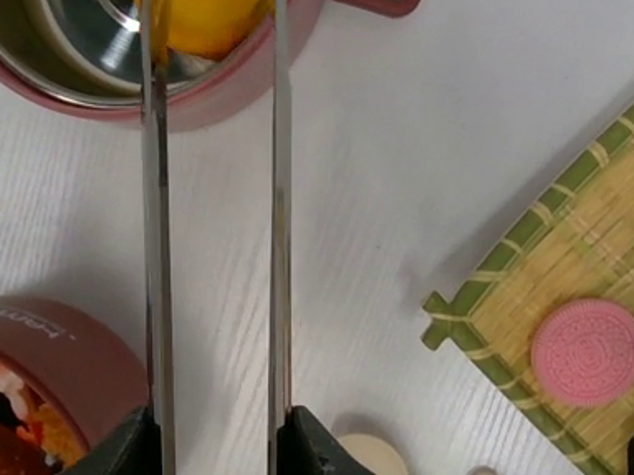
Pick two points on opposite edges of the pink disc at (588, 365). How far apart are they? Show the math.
True size ≈ 4.4 cm
Endpoints: (588, 300), (588, 406)
Apparent size = 406 − 300 = 106 px
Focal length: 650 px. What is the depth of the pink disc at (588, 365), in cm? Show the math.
Depth = focal length × true size ÷ apparent size = 650 × 4.4 ÷ 106 = 27.0 cm
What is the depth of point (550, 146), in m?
0.261
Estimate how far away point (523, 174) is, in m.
0.265
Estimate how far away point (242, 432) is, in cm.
31.3
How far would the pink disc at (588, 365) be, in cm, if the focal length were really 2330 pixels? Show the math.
Depth = focal length × true size ÷ apparent size = 2330 × 4.4 ÷ 106 = 96.7 cm
